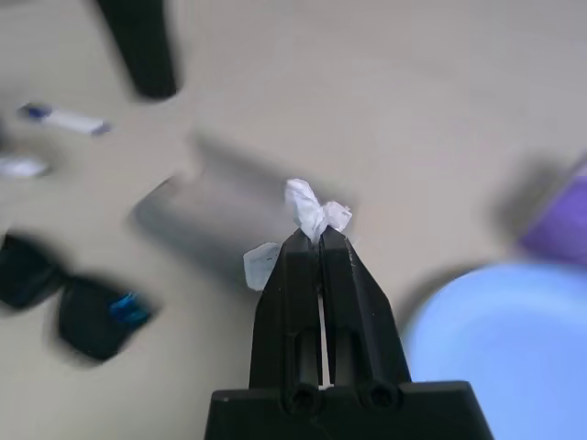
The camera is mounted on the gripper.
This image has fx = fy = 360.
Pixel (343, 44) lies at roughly 472 millimeters from the camera.
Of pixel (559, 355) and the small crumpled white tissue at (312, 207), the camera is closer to the small crumpled white tissue at (312, 207).
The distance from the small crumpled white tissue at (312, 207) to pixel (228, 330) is 144 millimeters.
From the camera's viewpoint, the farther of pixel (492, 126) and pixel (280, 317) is pixel (492, 126).
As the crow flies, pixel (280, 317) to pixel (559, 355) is 237 millimeters.
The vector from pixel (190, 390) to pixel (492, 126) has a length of 379 millimeters.
